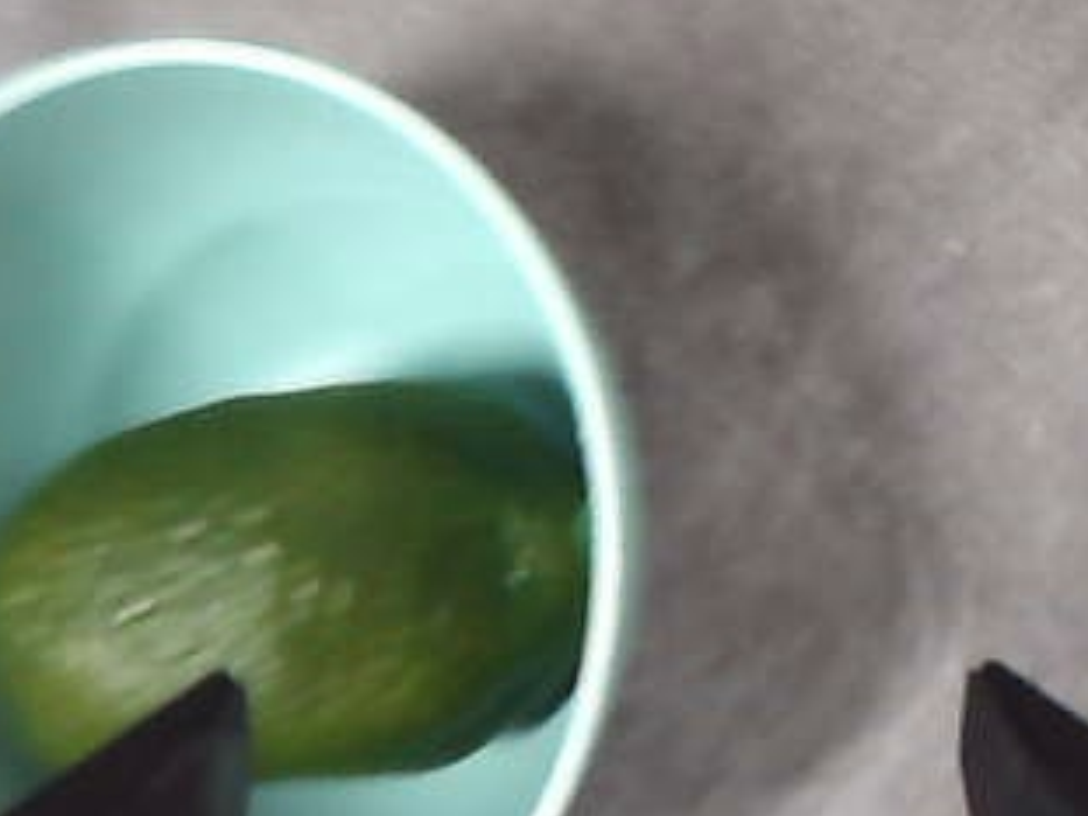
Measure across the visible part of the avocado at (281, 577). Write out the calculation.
Real size ≈ 4.7 cm
Endpoints: (270, 395), (294, 780)
Apparent size = sqrt((294 - 270)^2 + (780 - 395)^2) = 386 px
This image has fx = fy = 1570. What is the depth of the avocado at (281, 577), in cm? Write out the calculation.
Distance from the camera = focal length * real size / apparent size = 1570 * 4.7 / 386 = 19.1 cm
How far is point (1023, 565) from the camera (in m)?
0.205
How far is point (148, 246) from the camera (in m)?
0.218
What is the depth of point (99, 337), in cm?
22.5
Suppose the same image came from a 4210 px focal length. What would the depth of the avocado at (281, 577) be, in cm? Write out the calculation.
Distance from the camera = focal length * real size / apparent size = 4210 * 4.7 / 386 = 51.3 cm
